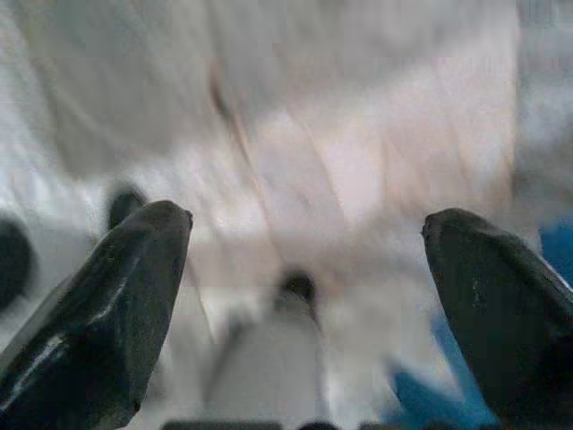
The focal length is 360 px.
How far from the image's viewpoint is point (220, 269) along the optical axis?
61.7 centimetres

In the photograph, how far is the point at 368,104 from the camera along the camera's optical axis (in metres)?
0.594

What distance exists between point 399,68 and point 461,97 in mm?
111

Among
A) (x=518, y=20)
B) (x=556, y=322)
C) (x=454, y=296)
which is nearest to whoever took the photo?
(x=556, y=322)

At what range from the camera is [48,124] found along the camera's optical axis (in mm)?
622

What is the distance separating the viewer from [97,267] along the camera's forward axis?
0.214 ft

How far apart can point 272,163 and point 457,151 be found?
0.305 metres

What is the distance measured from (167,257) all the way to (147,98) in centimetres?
60.2

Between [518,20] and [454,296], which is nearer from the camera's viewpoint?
[454,296]

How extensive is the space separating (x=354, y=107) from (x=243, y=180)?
0.219 meters

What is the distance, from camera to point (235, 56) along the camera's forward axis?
60.0 cm

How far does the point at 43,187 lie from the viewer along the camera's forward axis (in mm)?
624

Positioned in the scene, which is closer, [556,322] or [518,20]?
[556,322]

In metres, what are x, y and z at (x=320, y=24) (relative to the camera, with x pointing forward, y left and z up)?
(0.589, -0.055, 0.307)

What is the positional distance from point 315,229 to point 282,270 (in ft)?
0.288

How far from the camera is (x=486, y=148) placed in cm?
59.3

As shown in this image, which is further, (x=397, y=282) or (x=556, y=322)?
(x=397, y=282)

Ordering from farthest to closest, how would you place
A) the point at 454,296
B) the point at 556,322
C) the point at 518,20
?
the point at 518,20
the point at 454,296
the point at 556,322

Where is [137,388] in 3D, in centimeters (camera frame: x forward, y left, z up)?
(7.1, 2.9, -3.4)

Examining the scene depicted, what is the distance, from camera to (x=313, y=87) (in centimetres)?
59.5

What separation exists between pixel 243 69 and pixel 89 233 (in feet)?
1.247

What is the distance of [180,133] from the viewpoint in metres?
0.610

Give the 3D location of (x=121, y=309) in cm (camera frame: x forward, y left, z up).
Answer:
(6.2, 2.8, -1.7)
